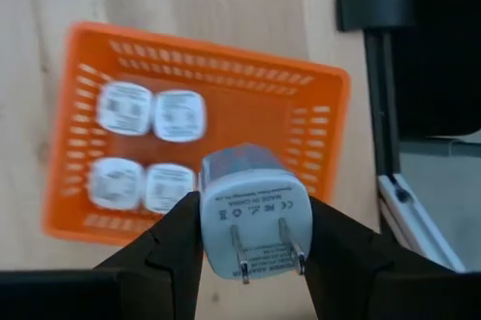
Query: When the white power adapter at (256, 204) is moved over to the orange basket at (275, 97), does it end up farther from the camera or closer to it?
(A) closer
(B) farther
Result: B
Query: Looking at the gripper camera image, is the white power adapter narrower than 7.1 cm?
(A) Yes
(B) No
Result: A
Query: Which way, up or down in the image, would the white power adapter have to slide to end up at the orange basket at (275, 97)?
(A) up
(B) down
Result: A
